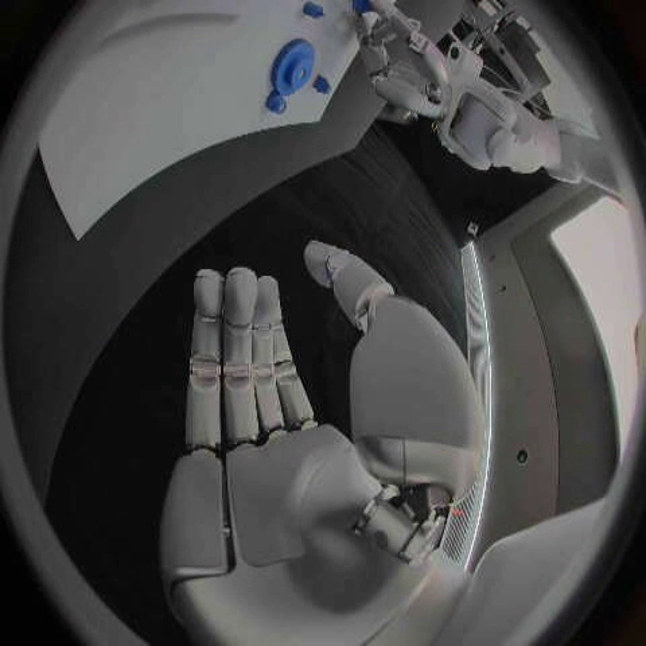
How far does the surface at (x=172, y=236) sit from the surface at (x=210, y=198)?
7 cm.

Please determine how far apart the surface at (x=242, y=139) and the surface at (x=181, y=148) are.
10 cm.

What distance separates the surface at (x=213, y=163) from the camera?
17 cm.

What's the distance between the surface at (x=216, y=150) and the surface at (x=175, y=232)?
10 cm.

